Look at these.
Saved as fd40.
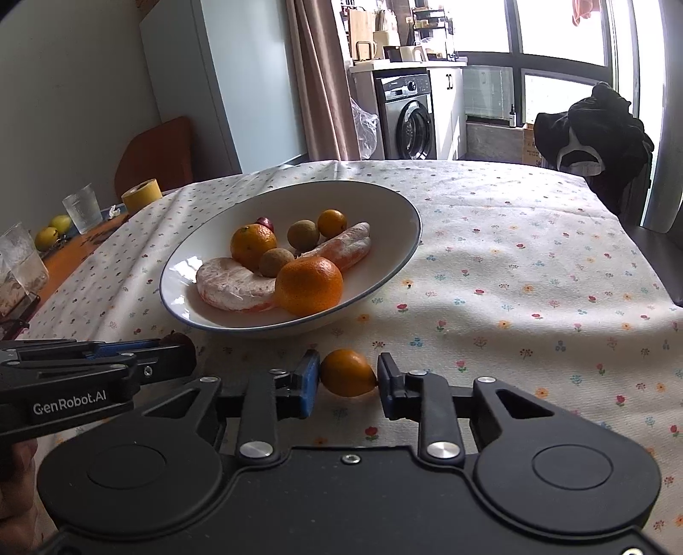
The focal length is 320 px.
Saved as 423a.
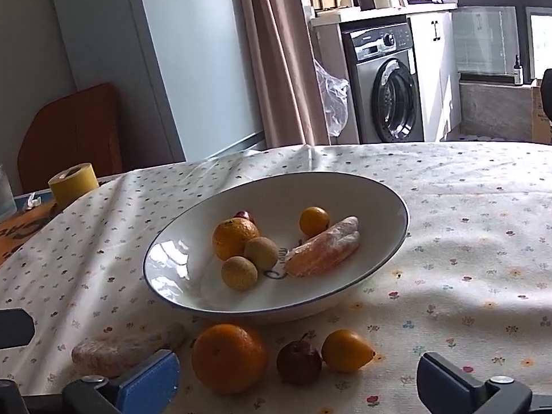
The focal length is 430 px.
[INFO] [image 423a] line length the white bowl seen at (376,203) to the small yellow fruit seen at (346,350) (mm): 152
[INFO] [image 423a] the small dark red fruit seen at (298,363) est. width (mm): 26
